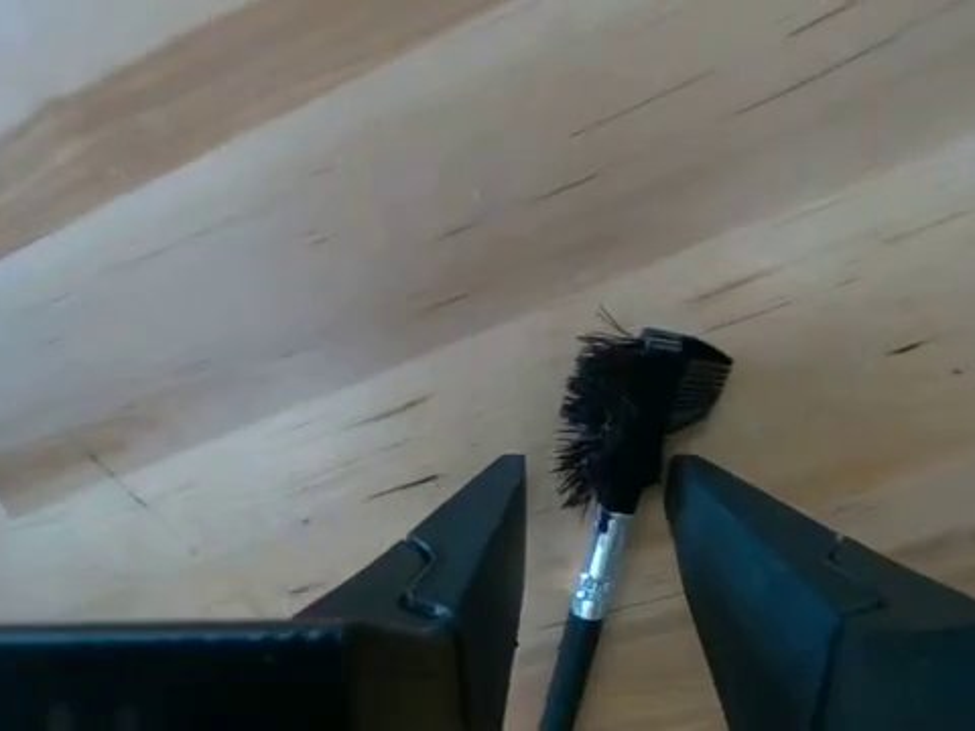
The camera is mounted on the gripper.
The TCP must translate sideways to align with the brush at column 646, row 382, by 0.4 cm right.
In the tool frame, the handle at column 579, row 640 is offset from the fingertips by 0.5 cm left, 2.6 cm down and 0.8 cm back.
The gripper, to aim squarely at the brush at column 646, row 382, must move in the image up.
